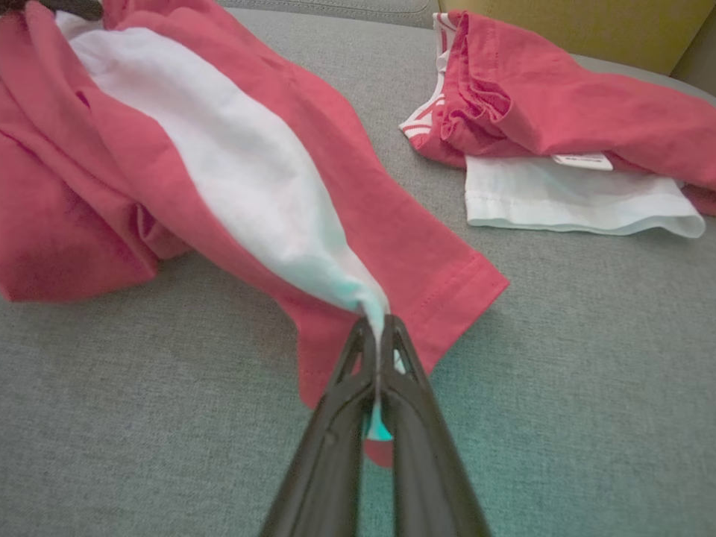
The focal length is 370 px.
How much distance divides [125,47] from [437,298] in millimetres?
145

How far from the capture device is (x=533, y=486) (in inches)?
4.75

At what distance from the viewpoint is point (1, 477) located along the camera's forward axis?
11.9 cm

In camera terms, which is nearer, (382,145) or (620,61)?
(382,145)

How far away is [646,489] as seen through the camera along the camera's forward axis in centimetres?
12.1

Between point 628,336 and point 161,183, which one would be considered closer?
point 161,183

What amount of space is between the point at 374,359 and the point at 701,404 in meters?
0.15

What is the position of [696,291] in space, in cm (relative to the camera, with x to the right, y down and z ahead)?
(16.8, 1.1, 17.1)

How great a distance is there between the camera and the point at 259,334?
0.481 ft

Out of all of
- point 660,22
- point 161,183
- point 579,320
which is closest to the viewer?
point 161,183

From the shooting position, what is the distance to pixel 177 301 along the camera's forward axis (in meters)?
0.15

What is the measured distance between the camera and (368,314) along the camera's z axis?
98 mm

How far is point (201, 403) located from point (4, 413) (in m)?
0.07

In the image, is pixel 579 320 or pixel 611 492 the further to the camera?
pixel 579 320

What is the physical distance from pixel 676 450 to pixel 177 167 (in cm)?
20.4

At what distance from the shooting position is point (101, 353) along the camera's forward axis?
140mm

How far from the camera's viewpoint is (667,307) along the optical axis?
16.4cm

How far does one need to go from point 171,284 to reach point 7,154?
0.230ft

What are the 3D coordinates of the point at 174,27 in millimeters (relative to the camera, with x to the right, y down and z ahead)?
(-68, -90, 144)

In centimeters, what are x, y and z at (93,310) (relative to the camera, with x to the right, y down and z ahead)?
(-10.6, 1.7, 14.9)

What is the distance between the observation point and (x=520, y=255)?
0.17 m

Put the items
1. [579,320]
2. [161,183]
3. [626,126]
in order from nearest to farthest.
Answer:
[161,183]
[579,320]
[626,126]

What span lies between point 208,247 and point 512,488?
12.9cm
